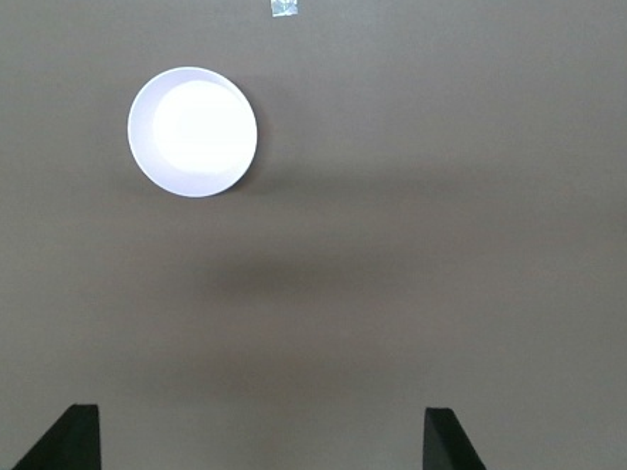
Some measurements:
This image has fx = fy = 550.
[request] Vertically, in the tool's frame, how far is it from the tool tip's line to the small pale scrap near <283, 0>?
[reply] Up: 224 millimeters
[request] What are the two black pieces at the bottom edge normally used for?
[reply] Gripping objects
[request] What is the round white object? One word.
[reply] Bowl
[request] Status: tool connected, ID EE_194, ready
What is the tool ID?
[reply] EE_194
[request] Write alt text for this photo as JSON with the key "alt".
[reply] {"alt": "A round white bowl on a plain grey-brown surface, with a small shiny scrap at the top edge and two black gripper fingers at the bottom"}
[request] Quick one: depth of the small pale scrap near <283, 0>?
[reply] 509 millimeters
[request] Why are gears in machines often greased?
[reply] Grease reduces friction and wear between the gear teeth.
